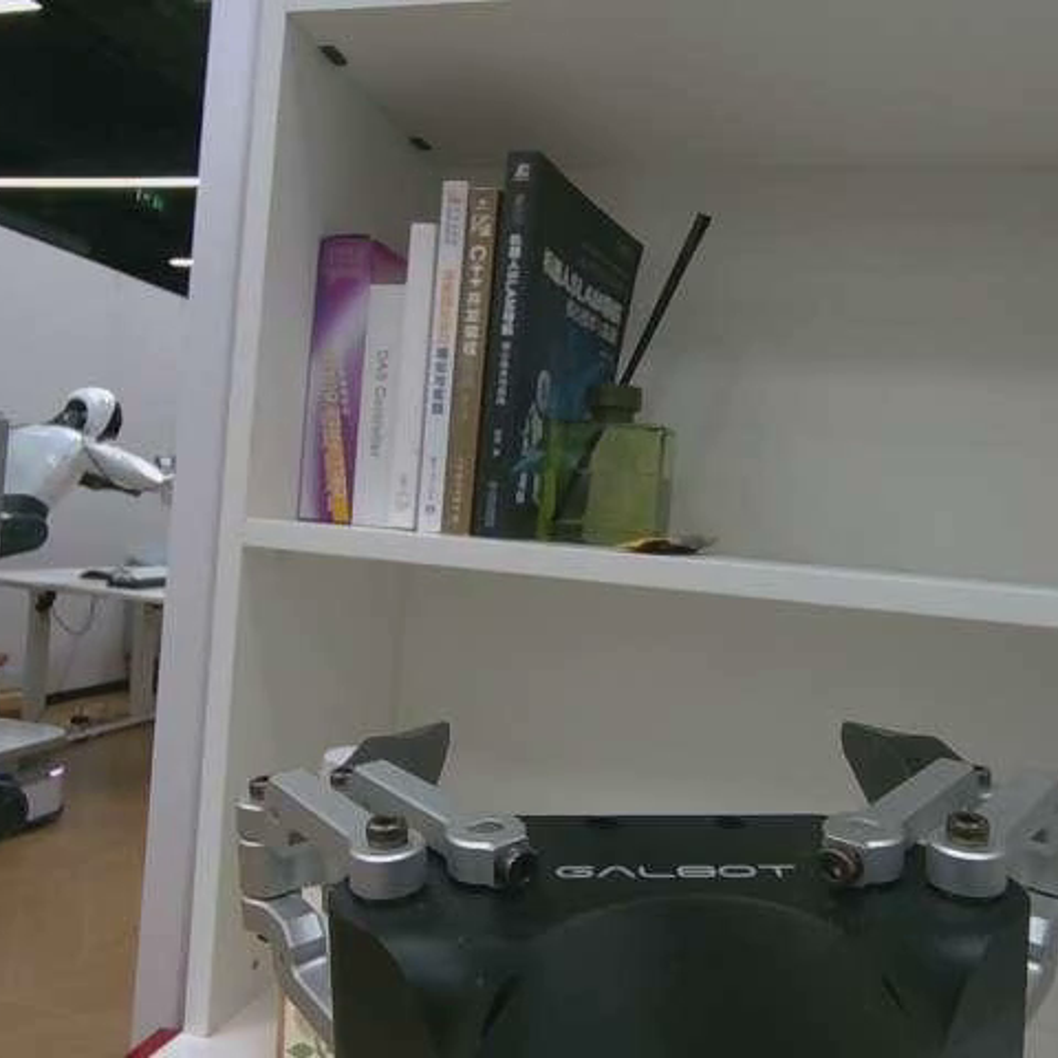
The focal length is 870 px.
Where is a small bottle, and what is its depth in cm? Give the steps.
Position in the image: (607, 479)
Edges: (545, 460), (670, 469)
Size in pixels = √((670 − 545)² + (469 − 460)²) = 125 px
Real size ≈ 9.1 cm
Distance = focal length × real size / size in pixels = 870 × 9.1 / 125 = 63.3 cm
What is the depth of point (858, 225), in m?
0.69
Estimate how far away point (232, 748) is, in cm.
56.7
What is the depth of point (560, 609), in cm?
75.5
